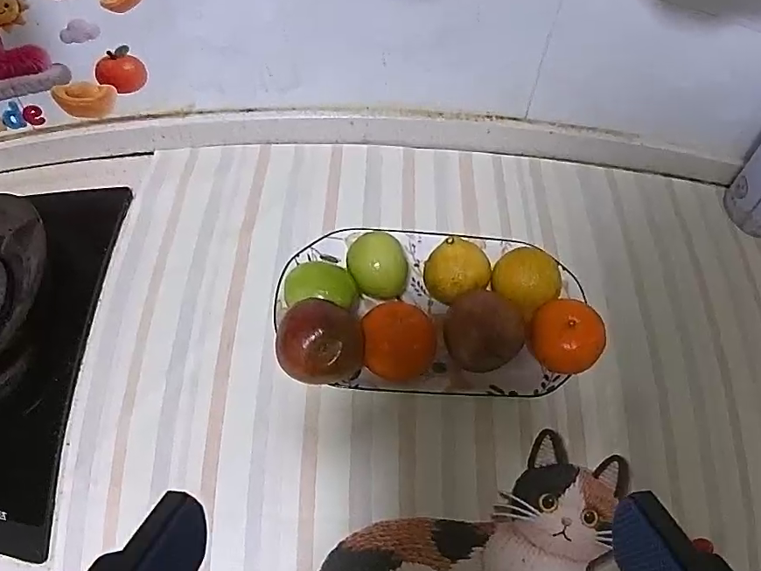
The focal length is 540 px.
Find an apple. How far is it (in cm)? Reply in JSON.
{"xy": [317, 335], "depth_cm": 37.4}
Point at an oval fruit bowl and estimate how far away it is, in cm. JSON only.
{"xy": [521, 378], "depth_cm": 44.8}
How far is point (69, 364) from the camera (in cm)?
43.2
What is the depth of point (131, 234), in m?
0.504
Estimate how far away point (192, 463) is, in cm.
41.0
